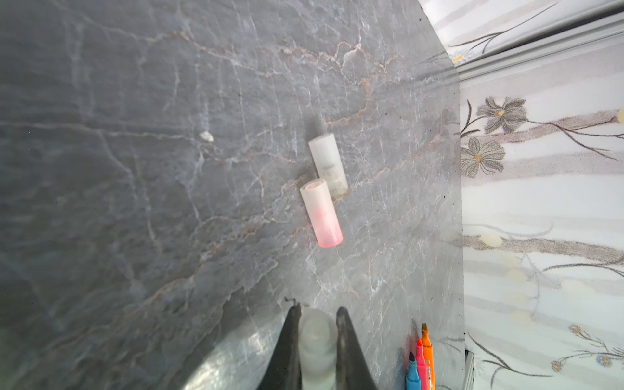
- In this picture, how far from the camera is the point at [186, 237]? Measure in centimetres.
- 7.9 cm
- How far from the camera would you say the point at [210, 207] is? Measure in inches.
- 3.4 in
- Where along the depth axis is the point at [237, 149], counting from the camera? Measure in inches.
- 3.7 in
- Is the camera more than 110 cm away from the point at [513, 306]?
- Nope
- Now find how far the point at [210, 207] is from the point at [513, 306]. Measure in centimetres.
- 76.3 cm
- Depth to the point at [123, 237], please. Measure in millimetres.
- 66 mm
